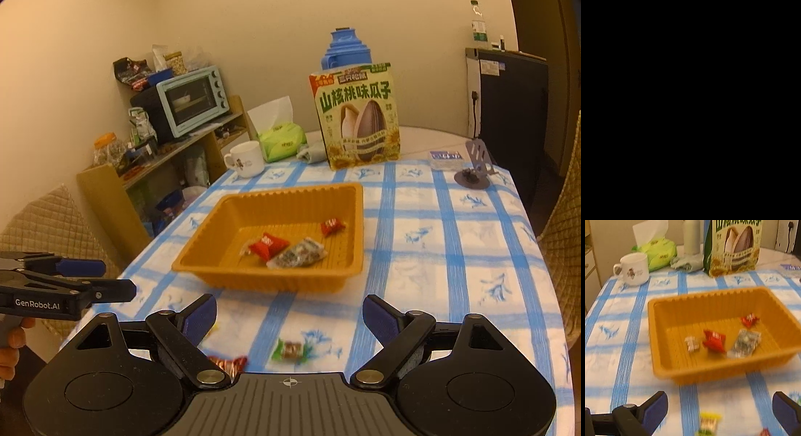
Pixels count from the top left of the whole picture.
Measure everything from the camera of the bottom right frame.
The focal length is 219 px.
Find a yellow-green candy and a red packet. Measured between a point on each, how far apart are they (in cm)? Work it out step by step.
Yellow-green candy: at (708, 425), depth ~ 29.8 cm
Red packet: at (714, 341), depth ~ 40.1 cm
Offset across the image ~ 12.1 cm
Depth offset = 40.1 - 29.8 = 10.3 cm
Total distance = sqrt(offset across the image**2 + depth offset**2) = sqrt(12.1**2 + 10.3**2) = 15.9 cm
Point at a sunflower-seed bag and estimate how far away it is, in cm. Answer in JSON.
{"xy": [736, 237], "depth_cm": 61.3}
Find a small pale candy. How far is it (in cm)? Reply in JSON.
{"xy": [692, 344], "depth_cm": 42.1}
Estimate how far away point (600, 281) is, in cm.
136.0
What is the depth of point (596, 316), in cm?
49.9
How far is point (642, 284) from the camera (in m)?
0.624
